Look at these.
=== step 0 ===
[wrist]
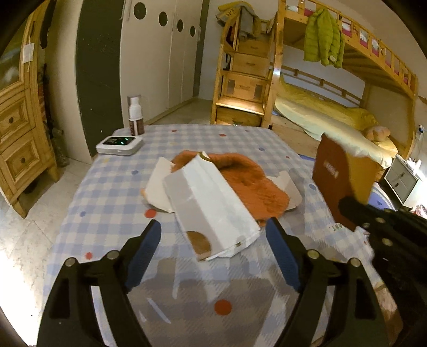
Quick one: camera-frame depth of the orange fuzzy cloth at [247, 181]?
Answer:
8.0 in
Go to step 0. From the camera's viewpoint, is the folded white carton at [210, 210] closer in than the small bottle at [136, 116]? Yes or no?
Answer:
yes
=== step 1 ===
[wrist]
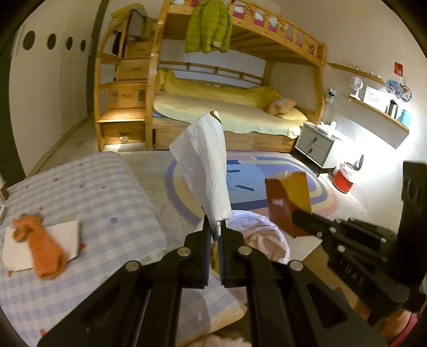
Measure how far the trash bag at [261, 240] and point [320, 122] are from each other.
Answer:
70.7 in
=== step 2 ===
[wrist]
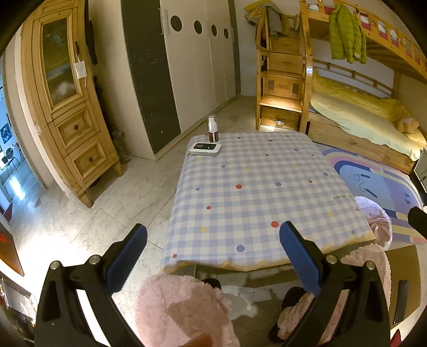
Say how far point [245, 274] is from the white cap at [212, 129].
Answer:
23.0 in
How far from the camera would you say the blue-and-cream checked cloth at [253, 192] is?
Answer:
14.5 in
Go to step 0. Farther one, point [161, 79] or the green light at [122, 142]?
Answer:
point [161, 79]
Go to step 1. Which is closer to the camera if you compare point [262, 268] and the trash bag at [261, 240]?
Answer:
point [262, 268]
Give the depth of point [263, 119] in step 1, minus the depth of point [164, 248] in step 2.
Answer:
47.8 in
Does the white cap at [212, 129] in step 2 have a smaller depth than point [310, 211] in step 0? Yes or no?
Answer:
no
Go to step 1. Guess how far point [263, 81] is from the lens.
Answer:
98.8 in
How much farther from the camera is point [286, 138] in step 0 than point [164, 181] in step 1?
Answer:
9.4 in
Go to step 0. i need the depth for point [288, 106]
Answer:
43.1 in
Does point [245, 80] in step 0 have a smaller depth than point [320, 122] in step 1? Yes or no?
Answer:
yes
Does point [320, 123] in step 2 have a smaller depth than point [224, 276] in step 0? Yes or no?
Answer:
no
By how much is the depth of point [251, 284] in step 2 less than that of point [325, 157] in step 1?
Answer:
30.4 in
